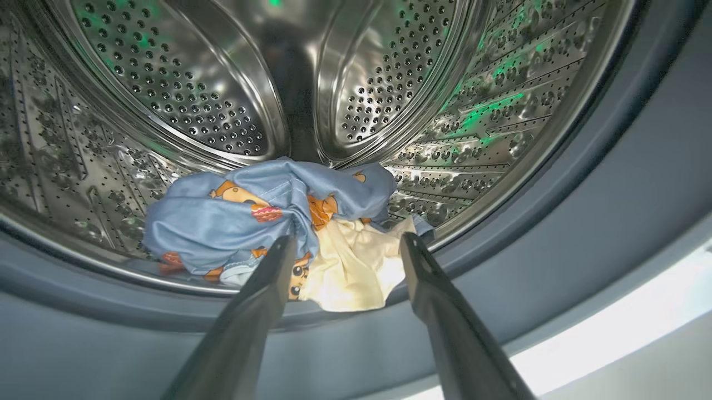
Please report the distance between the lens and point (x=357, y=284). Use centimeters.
18 cm
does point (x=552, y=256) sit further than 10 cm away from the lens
yes
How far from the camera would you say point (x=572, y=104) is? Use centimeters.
15 cm
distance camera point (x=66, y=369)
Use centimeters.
10 cm
